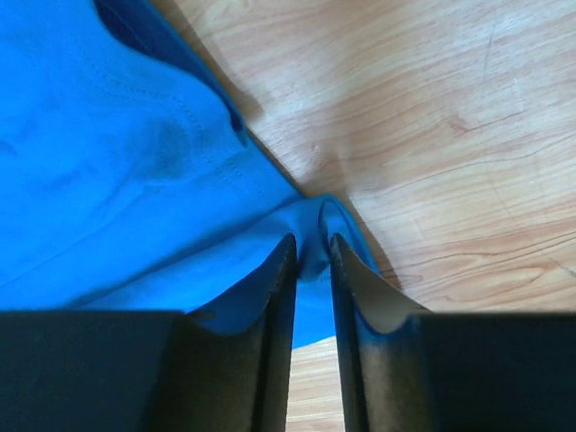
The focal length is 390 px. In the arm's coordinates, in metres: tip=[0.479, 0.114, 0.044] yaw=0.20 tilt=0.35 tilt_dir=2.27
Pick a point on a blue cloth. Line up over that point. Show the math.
Blue cloth: at (144, 203)
Where the gripper would land: (318, 225)
Gap right in the picture: about -0.081 m
Gap up in the picture: about -0.002 m
Picture right, in the arm's axes = (cos(yaw), sin(yaw)) = (cos(0.20), sin(0.20)) = (0.980, 0.199)
Picture up, in the arm's axes = (-sin(yaw), cos(yaw)) = (-0.199, 0.980)
Move = gap right * picture right + gap up * picture up = -0.081 * (0.980, 0.199) + (-0.002) * (-0.199, 0.980) = (-0.079, -0.018) m
Goal = tip + move = (0.479, 0.114) + (-0.079, -0.018) = (0.400, 0.096) m
Length of the move = sqrt((-0.079)^2 + (-0.018)^2) = 0.081 m
Lined up before the move (within 0.02 m)? 0.081 >= 0.02, so no
